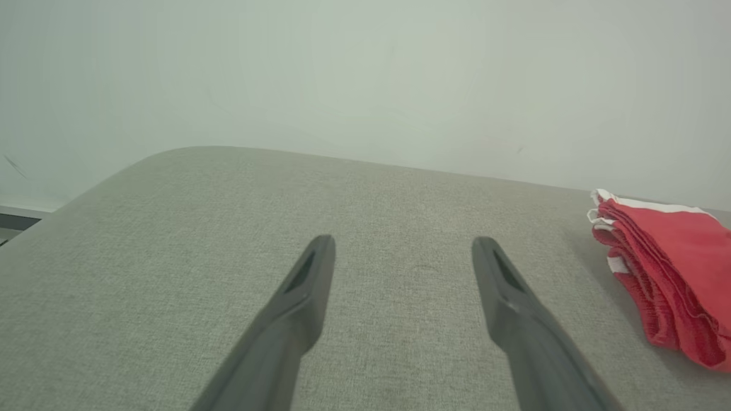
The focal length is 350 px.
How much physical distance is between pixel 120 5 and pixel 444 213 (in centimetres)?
65.1

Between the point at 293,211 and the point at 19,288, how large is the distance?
211 mm

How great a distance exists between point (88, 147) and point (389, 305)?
2.567 feet

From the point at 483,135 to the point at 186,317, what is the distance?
0.585 m

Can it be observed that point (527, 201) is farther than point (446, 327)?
Yes

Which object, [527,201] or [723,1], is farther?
[723,1]

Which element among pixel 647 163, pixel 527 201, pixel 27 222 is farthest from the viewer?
pixel 27 222

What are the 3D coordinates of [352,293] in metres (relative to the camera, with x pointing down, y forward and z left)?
(0.066, 0.252, 0.009)

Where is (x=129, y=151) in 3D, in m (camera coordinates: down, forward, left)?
(-0.109, 0.730, 0.474)

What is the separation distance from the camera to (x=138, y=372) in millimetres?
197

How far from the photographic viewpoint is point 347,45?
0.611m

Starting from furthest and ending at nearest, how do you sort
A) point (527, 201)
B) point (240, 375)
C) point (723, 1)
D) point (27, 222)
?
point (27, 222), point (723, 1), point (527, 201), point (240, 375)

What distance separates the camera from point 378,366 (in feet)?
0.672

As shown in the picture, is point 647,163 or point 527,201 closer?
point 527,201

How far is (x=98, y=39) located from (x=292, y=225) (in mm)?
596

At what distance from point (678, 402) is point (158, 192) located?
484 mm

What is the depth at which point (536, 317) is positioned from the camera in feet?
0.232

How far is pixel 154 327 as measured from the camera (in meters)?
0.223

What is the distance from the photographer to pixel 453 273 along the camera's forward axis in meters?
0.275

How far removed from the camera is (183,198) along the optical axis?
0.364 m

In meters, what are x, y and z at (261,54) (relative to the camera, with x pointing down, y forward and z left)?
(-0.260, 0.630, 0.178)

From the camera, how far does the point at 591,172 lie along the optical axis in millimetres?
662

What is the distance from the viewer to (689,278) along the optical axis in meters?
0.211
